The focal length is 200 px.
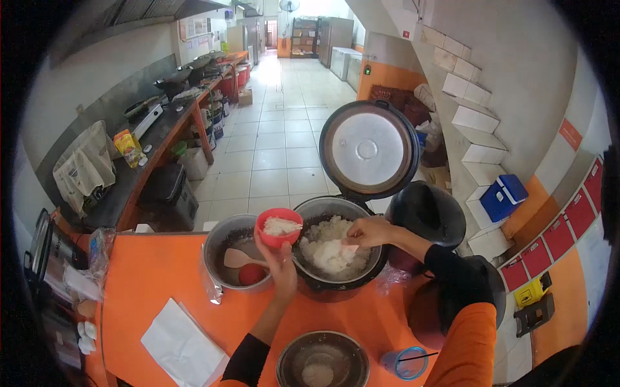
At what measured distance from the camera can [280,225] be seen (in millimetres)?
384

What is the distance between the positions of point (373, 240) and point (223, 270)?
468 mm

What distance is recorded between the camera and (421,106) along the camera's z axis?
271.2cm

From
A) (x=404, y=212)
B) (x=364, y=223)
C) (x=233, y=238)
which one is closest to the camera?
(x=364, y=223)

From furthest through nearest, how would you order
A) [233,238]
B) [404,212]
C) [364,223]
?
1. [233,238]
2. [404,212]
3. [364,223]

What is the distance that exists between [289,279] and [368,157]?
360 mm

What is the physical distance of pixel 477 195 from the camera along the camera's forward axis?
1460mm

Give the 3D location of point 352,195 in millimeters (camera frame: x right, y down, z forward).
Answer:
(106, 2, 545)

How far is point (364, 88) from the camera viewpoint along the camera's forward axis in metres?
3.312

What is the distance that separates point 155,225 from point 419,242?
202.7 cm

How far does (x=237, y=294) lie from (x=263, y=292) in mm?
85

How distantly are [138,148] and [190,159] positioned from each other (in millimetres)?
935

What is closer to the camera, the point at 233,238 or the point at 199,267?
the point at 199,267

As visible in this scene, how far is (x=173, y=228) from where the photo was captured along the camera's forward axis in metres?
1.464

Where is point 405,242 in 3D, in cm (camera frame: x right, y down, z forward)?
(18.1, 9.5, 35.8)

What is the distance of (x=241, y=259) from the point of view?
1.960 feet

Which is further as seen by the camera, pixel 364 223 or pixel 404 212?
pixel 404 212

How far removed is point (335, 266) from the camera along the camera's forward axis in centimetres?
40.9

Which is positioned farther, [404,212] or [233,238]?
[233,238]

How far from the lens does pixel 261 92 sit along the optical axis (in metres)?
3.911

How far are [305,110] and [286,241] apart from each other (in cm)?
335.9

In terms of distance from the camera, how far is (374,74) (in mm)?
2973

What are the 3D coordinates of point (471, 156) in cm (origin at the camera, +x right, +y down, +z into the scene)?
(149.3, -36.3, 141.1)
